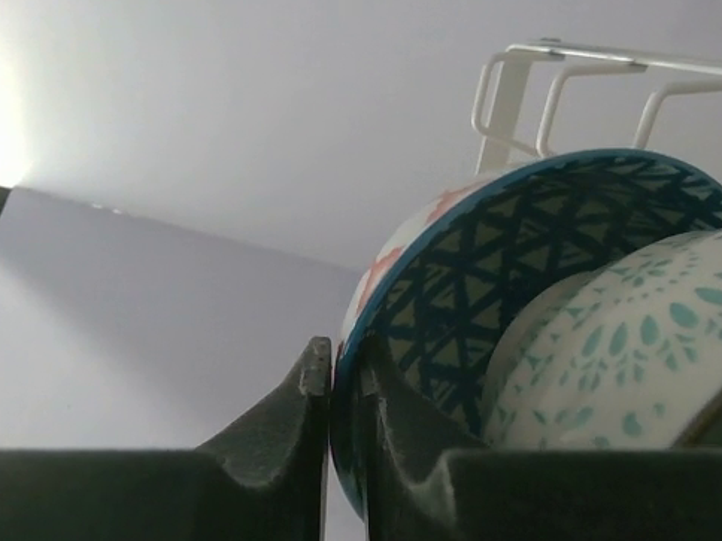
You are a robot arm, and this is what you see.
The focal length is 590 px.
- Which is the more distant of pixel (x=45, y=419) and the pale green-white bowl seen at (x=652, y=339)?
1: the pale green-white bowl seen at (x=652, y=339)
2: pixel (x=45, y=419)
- 2
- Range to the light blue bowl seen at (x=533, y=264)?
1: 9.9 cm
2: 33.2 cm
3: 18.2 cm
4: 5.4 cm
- 3
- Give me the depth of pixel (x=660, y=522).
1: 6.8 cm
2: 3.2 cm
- 2
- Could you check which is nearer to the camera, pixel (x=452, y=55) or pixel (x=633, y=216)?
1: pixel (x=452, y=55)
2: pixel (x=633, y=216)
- 2
